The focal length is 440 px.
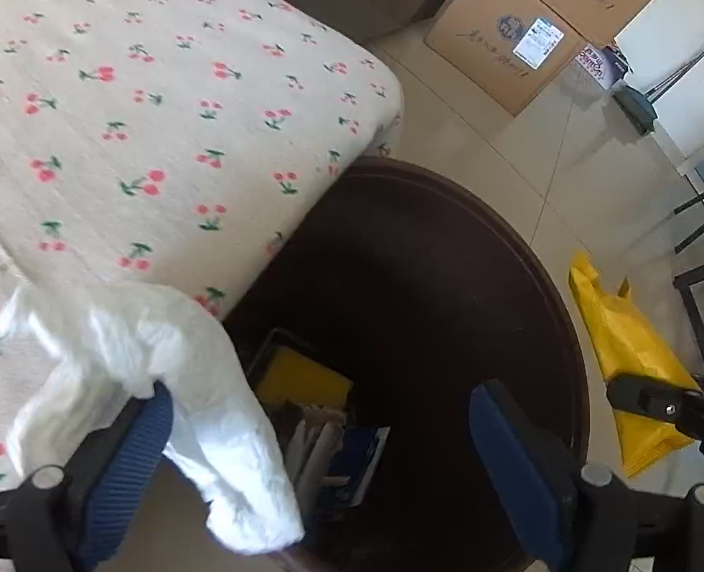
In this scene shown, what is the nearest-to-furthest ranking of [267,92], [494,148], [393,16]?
[267,92] < [393,16] < [494,148]

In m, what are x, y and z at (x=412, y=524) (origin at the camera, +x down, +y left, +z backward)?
(0.188, -0.050, -0.309)

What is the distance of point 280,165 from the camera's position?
18.8 centimetres

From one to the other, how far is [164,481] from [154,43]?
381 millimetres

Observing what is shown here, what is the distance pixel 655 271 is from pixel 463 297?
123.6 cm

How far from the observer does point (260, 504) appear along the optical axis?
0.406 feet

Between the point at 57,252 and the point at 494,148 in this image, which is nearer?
the point at 57,252

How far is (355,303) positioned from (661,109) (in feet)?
8.431

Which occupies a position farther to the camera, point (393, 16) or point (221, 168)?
point (393, 16)

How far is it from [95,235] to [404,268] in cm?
25.4

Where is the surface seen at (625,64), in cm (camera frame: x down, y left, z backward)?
(-110.9, -143.5, -174.3)

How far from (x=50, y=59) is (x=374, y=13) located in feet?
2.325

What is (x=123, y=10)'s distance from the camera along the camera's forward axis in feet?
0.647

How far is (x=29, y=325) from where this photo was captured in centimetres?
10.7

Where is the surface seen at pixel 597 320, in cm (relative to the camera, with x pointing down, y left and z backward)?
(1.9, -12.7, -20.2)

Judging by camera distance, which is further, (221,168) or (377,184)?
(377,184)

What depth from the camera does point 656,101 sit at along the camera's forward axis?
191.2cm

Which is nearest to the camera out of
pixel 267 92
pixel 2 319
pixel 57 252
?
pixel 2 319

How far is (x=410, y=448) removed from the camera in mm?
415

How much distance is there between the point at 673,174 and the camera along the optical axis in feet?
6.636

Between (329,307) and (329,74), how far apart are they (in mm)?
225

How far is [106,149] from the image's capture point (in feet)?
0.497

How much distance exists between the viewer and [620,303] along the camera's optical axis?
0.202m
